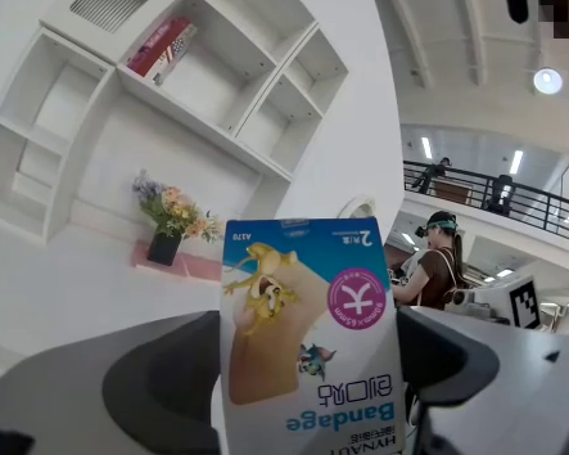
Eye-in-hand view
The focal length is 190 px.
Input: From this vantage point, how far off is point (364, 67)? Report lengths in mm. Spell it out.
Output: One thousand ninety-nine millimetres
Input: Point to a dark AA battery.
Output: Dark AA battery not visible
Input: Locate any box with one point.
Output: (308, 348)
